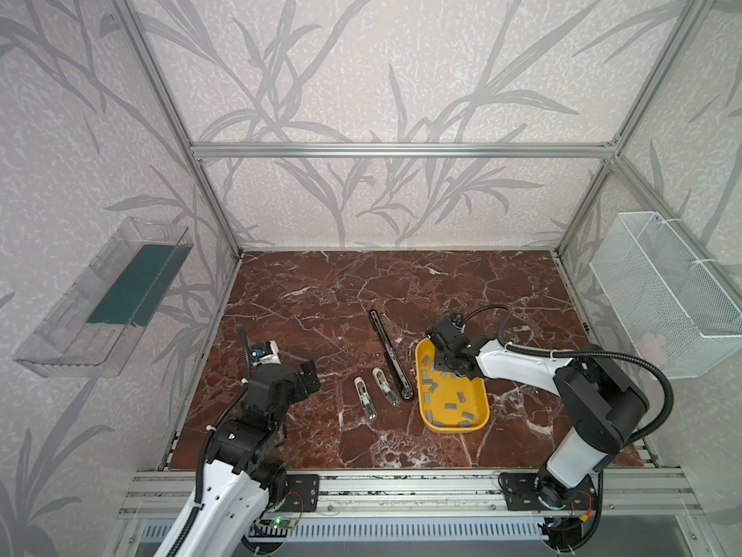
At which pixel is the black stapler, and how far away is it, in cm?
(396, 369), 91.7 cm
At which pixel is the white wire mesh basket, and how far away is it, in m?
(675, 331), 0.774 m
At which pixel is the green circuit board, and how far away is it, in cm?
(280, 521), 72.4 cm
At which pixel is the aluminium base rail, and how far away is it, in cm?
(144, 494), 76.7 cm
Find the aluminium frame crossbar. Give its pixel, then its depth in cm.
(197, 150), 95.1 cm
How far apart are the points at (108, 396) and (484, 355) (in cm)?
77.4
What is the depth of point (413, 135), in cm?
95.5
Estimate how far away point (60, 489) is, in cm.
60.3
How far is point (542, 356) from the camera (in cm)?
54.8
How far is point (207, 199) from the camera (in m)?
1.06
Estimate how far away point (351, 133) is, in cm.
95.0
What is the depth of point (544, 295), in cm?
111.8
